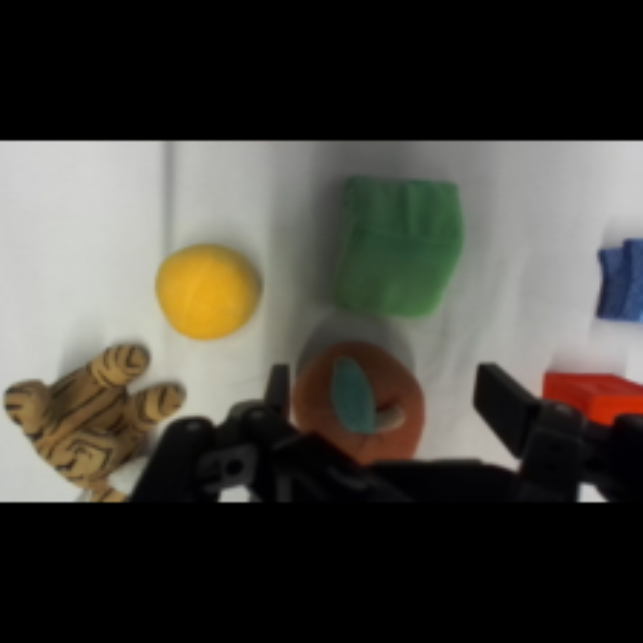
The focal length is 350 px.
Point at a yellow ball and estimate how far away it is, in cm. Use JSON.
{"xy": [208, 291], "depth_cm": 21.6}
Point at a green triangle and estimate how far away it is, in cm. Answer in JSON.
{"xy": [400, 245], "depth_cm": 22.6}
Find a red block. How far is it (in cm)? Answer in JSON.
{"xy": [592, 391], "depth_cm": 23.9}
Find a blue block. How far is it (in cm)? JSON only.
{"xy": [621, 279], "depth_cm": 25.5}
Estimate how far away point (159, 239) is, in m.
0.267
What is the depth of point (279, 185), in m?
0.261
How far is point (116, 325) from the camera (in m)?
0.277
